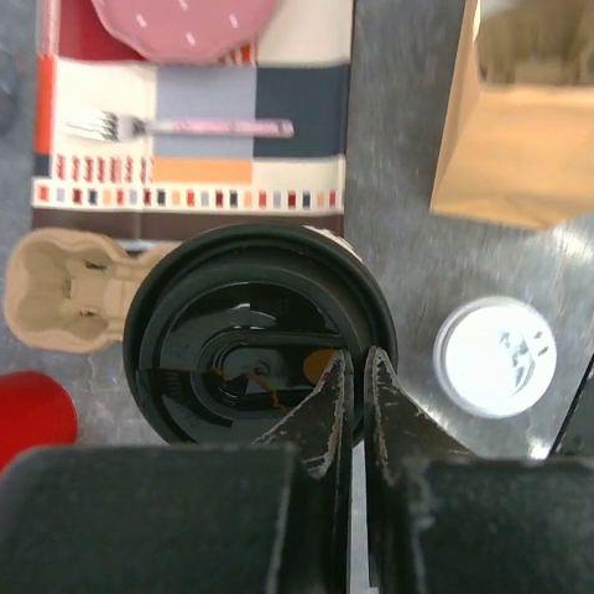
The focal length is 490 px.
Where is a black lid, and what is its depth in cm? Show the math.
Location: (246, 334)
Endpoints: (124, 333), (395, 333)
Size in pixels = 395 - 124 = 271 px
Physical size: about 8.3 cm
Distance = focal length * physical size / size in pixels = 490 * 8.3 / 271 = 15.0 cm
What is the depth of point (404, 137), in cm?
45.8
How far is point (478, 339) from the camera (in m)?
0.355
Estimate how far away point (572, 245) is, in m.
0.452
